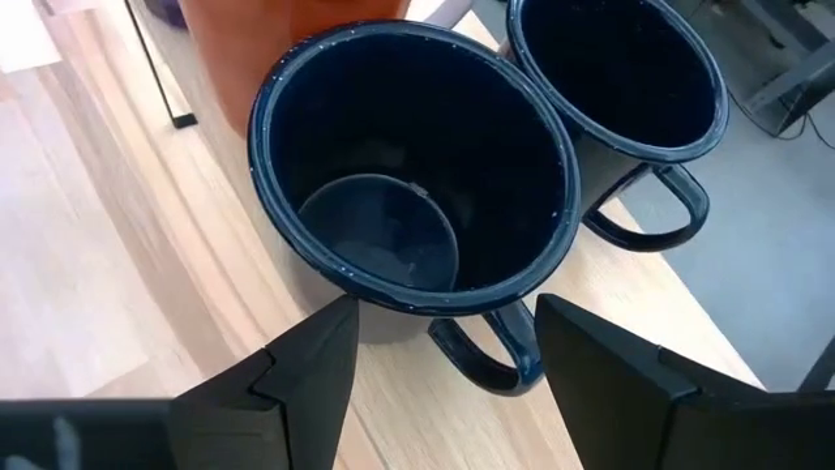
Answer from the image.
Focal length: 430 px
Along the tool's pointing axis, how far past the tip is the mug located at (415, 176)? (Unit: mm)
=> Looking down the gripper's axis, the fingertips are behind the mug located at (415, 176) by 106mm.
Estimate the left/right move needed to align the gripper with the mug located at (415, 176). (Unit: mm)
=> In the left-right direction, the mug located at (415, 176) is displaced from the claw by 11mm left.
